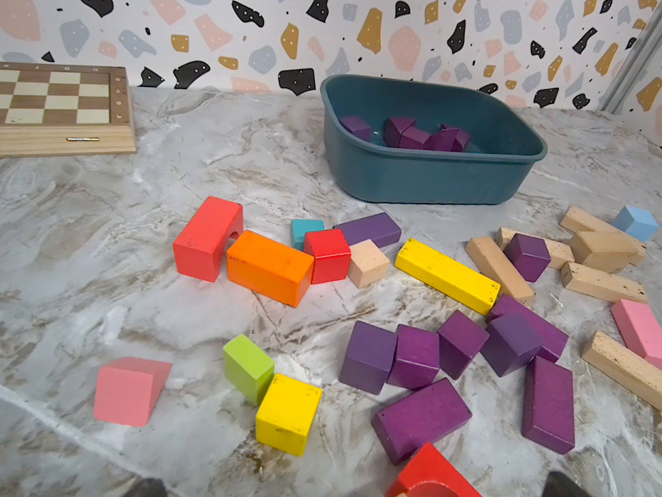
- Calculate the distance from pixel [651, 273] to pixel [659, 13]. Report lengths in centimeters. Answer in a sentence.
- From pixel [651, 273] to pixel [659, 13] it is 59.9 centimeters.
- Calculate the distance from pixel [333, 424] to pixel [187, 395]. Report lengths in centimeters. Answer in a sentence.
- From pixel [333, 424] to pixel [187, 395] it is 8.7 centimeters.
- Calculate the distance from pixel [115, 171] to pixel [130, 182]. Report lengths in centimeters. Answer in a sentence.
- From pixel [115, 171] to pixel [130, 182] it is 2.0 centimeters.
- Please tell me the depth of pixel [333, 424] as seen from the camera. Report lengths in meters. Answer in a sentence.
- The distance from the camera to pixel [333, 424] is 0.219 meters.
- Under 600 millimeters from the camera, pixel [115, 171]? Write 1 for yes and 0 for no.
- 1
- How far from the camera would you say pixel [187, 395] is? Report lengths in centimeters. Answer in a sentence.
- The camera sees pixel [187, 395] at a depth of 21.9 centimeters.
